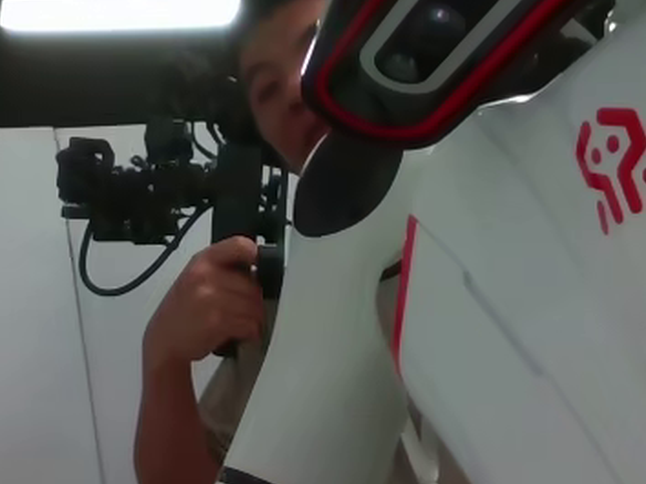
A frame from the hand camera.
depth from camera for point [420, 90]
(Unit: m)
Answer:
Roughly 0.357 m
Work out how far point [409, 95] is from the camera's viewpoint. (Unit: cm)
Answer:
Roughly 36.0 cm
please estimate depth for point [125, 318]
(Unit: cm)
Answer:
Roughly 146.4 cm
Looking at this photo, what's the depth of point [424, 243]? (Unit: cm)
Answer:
Roughly 43.9 cm
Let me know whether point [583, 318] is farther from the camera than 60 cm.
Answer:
No
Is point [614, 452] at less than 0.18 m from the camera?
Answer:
No
